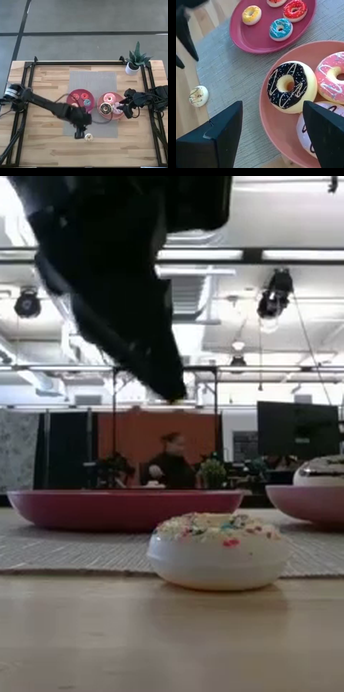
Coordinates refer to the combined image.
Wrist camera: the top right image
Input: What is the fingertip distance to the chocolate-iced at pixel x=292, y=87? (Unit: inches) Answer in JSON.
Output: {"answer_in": 5.1}
